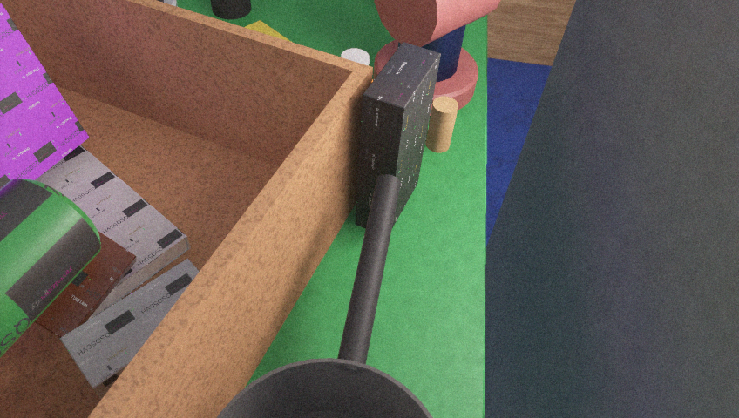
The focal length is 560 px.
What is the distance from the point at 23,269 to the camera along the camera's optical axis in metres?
0.402

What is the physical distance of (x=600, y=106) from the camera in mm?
726

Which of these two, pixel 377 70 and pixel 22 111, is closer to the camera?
pixel 22 111

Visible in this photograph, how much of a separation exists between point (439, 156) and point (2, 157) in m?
0.466

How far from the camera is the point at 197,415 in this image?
1.359 feet

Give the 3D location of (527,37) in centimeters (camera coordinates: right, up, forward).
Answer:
(63.5, 69.1, 226.1)

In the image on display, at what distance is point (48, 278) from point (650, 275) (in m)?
0.508

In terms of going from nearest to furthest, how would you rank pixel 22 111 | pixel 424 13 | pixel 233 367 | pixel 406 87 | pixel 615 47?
pixel 233 367, pixel 406 87, pixel 22 111, pixel 424 13, pixel 615 47

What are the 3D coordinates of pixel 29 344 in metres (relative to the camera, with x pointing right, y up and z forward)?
(-0.305, -0.122, 0.506)

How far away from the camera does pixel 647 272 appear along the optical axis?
52.6 cm

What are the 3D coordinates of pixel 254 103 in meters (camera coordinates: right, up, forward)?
(-0.122, 0.113, 0.601)

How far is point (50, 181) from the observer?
1.972ft

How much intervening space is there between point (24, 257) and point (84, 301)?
0.321 ft

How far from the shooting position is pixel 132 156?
2.168ft

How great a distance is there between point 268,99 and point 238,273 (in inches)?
9.91

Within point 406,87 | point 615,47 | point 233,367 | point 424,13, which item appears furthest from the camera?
point 615,47

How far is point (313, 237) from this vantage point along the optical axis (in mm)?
530

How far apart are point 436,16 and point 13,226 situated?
0.451 meters

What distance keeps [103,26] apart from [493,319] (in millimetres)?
928

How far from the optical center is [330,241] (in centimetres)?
59.3

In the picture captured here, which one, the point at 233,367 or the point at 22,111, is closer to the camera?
the point at 233,367

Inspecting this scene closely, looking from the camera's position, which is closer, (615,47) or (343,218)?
(343,218)

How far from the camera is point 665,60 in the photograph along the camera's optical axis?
21.80 inches
